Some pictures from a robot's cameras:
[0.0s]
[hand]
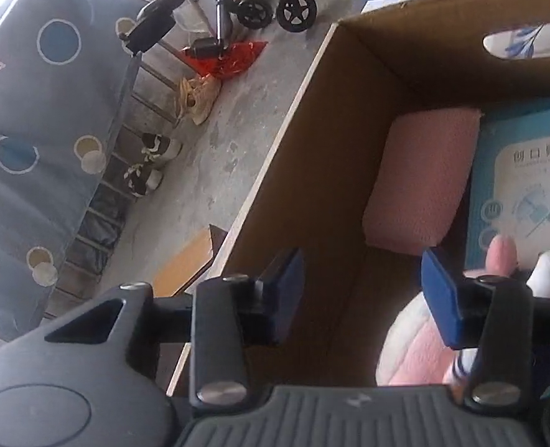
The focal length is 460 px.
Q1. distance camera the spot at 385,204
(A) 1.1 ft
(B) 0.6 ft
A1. (A) 1.1 ft

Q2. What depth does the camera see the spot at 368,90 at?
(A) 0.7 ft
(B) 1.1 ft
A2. (B) 1.1 ft

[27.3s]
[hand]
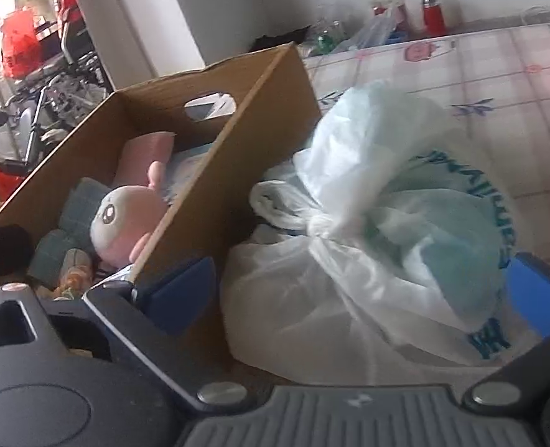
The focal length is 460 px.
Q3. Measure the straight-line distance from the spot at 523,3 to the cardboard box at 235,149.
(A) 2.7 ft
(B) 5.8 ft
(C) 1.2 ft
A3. (B) 5.8 ft

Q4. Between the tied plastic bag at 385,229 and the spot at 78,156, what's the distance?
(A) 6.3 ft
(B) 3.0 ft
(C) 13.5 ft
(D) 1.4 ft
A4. (D) 1.4 ft

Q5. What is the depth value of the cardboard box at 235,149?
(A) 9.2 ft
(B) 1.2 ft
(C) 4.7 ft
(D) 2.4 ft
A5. (B) 1.2 ft

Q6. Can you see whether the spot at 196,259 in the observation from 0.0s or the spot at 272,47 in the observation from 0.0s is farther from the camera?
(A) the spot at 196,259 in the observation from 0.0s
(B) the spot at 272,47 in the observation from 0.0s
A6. (B) the spot at 272,47 in the observation from 0.0s

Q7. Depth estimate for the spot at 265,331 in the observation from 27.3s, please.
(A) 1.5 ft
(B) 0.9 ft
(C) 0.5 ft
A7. (B) 0.9 ft

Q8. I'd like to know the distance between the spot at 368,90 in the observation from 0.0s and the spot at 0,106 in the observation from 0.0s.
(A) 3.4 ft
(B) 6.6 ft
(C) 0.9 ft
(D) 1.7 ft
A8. (B) 6.6 ft

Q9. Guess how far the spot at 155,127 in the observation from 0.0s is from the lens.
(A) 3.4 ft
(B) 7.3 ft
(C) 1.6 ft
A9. (B) 7.3 ft

